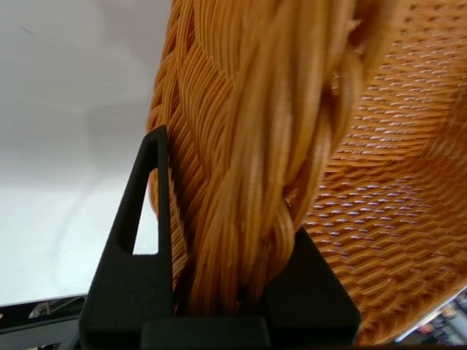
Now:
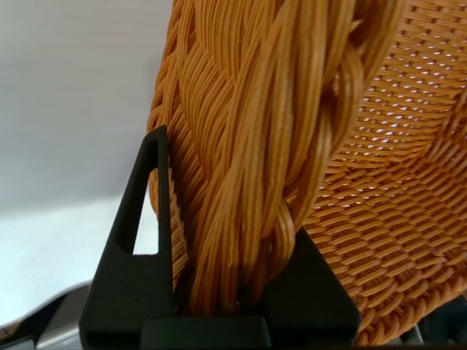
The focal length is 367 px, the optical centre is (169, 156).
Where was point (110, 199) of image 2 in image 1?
hidden
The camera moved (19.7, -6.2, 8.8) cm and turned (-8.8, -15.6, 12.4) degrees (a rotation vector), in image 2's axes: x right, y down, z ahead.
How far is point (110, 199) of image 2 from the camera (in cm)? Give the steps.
Same point in image 1: hidden, so can't triangulate
Depth ~ 25.4 cm
